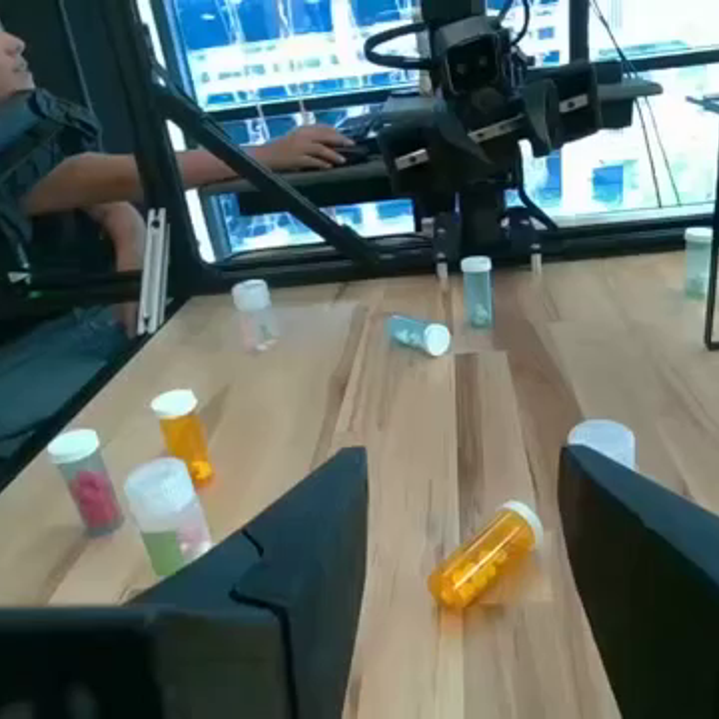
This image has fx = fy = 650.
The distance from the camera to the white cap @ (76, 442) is 369mm.
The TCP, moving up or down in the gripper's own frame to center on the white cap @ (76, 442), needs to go 117mm down.
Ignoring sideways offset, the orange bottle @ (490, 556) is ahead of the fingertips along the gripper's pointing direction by 168mm.
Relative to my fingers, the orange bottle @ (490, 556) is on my right.
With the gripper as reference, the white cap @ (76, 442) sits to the left.
